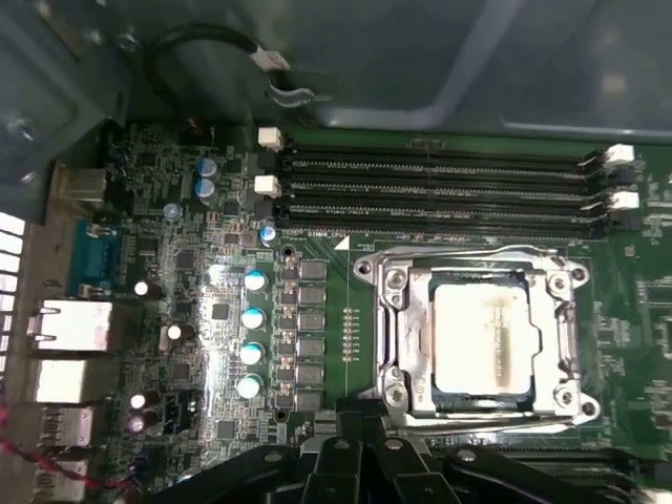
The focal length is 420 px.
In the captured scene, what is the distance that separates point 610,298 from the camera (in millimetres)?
183

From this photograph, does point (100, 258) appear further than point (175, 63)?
Yes

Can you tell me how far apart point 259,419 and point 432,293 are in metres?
0.087

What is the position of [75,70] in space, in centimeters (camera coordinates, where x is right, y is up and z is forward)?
(-7.4, 5.3, 11.7)

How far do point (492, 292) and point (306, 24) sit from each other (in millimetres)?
123

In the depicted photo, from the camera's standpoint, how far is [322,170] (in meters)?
0.183

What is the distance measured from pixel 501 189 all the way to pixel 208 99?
0.133 meters

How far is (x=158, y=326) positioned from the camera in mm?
171

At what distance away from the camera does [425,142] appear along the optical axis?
0.626ft

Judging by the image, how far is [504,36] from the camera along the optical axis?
0.132 meters

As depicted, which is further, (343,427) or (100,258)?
(100,258)

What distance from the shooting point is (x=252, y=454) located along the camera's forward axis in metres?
0.103

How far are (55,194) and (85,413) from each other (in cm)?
8.1

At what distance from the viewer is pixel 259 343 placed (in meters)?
0.171

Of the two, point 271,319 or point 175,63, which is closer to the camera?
point 175,63

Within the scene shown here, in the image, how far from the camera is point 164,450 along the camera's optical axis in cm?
16.3

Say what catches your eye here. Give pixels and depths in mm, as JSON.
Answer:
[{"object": "cpu", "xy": [487, 342], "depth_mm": 169}]

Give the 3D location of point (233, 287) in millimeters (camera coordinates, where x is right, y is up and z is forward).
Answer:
(-43, -13, 176)
